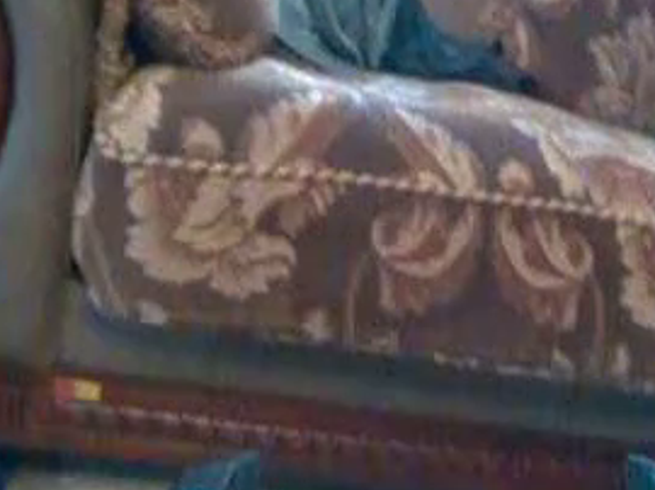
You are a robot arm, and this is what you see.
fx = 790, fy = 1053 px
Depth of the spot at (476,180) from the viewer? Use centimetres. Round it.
around 95 cm
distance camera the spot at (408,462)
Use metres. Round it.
around 1.09 m
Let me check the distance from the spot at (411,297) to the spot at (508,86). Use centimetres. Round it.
around 65 cm
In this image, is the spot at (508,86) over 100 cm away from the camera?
yep
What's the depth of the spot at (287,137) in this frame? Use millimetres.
around 929 mm
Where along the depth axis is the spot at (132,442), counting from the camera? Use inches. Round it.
around 41 in
